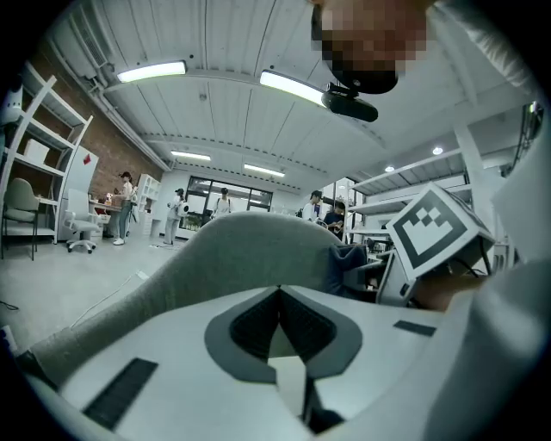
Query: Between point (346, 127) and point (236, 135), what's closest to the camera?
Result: point (346, 127)
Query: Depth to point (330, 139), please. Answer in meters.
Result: 2.37m
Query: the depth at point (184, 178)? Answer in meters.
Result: 4.08m
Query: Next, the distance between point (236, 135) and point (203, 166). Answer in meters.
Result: 2.36m
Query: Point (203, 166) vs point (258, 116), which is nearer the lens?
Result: point (258, 116)
